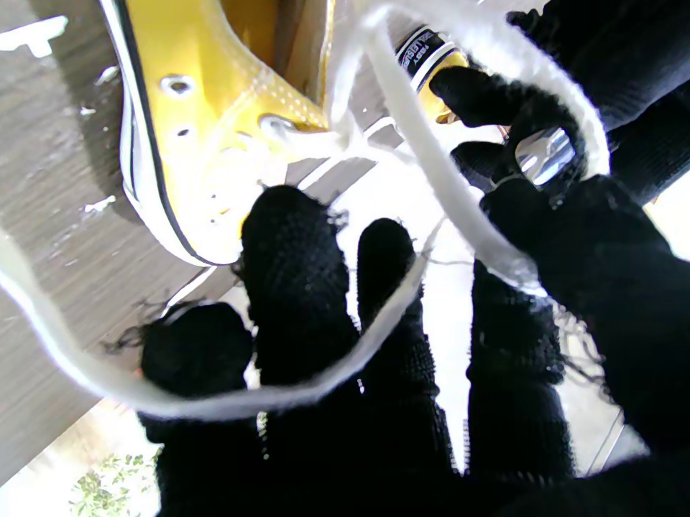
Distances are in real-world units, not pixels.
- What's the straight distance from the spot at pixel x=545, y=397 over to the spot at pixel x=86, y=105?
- 0.178 m
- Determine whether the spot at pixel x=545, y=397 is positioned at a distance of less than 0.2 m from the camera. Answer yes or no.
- yes
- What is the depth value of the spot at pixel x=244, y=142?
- 0.134 m
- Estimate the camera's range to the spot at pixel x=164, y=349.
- 0.082 m
